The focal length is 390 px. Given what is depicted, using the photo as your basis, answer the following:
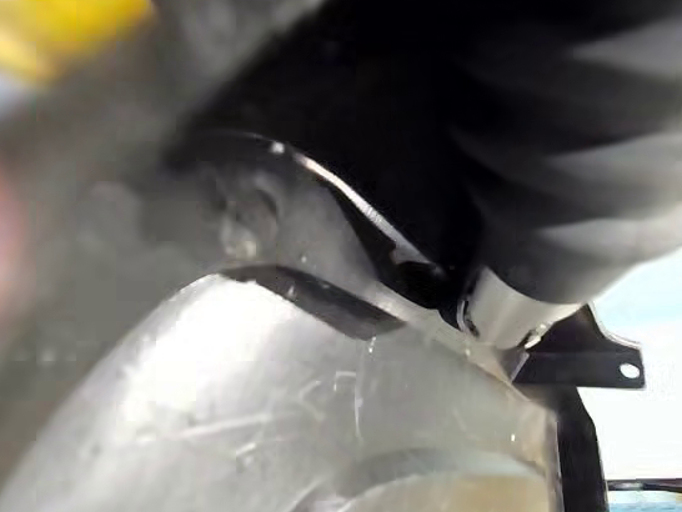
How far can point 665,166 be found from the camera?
0.05 metres

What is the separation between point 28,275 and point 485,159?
0.250 feet

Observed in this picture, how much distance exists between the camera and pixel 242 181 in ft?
0.27

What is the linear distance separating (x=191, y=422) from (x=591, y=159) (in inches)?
3.10

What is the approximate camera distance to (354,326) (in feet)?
0.32

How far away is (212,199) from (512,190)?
0.183ft

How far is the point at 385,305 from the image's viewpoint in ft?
0.34

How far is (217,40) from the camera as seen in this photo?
0.252 feet

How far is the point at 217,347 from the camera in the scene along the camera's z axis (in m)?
0.08

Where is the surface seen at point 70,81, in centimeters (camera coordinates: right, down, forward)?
(-4.3, -2.7, 6.7)

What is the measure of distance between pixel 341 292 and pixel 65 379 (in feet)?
0.18

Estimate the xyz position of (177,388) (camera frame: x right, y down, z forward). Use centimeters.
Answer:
(-2.9, 2.4, 7.1)

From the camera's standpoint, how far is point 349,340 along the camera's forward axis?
0.10 m

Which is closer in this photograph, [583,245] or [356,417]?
[583,245]

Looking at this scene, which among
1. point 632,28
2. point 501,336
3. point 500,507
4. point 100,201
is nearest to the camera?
point 632,28

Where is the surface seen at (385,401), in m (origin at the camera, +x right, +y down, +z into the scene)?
(0.012, 0.039, 0.103)

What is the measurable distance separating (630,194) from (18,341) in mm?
96

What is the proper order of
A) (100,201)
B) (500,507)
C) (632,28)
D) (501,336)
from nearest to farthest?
1. (632,28)
2. (100,201)
3. (501,336)
4. (500,507)

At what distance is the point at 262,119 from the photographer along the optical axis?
8.3 cm

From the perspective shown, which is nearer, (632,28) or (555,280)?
(632,28)

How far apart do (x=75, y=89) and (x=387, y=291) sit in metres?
0.07

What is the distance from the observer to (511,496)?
138 mm

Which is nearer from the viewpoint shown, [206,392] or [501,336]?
[206,392]
